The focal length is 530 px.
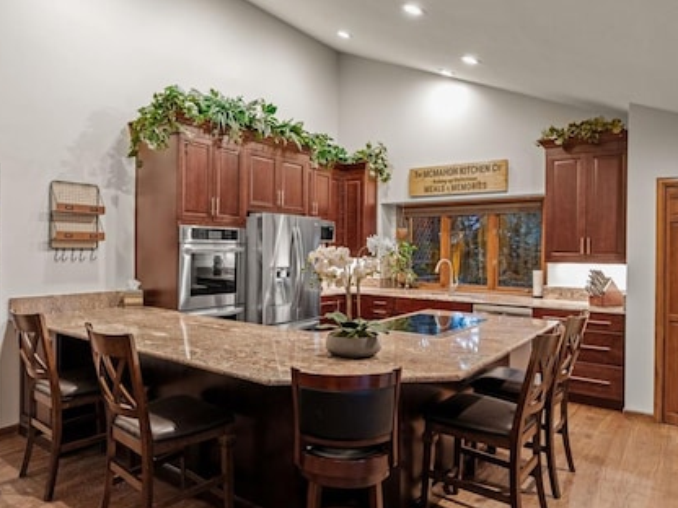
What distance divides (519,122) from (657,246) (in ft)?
6.35

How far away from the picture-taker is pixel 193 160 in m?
4.41

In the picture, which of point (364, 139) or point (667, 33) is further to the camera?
point (364, 139)

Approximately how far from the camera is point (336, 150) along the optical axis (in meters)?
6.26

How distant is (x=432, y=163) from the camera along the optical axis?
6.32 m

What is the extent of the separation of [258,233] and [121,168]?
52.7 inches

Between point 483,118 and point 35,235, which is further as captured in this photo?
point 483,118

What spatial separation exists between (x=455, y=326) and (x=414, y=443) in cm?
114

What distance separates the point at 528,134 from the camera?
18.6 ft

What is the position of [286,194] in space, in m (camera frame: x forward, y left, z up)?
(5.42, 0.55, 0.61)

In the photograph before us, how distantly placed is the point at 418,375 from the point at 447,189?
14.0 ft

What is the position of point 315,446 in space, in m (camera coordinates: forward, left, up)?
(2.15, 0.10, -0.79)

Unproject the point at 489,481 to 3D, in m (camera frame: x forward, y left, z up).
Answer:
(3.29, -0.92, -1.40)

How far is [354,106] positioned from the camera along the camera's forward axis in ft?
23.1

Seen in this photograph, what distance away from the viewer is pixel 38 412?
364 centimetres

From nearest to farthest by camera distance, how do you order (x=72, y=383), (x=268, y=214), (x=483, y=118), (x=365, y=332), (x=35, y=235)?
(x=365, y=332) → (x=72, y=383) → (x=35, y=235) → (x=268, y=214) → (x=483, y=118)

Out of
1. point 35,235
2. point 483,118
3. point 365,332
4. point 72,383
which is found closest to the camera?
point 365,332

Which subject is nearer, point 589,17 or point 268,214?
point 589,17

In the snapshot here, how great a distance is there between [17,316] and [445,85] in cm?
503

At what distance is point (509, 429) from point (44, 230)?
11.9 ft

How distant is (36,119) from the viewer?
4.01m

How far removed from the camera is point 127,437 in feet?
8.06

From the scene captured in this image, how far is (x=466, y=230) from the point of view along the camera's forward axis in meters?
6.38
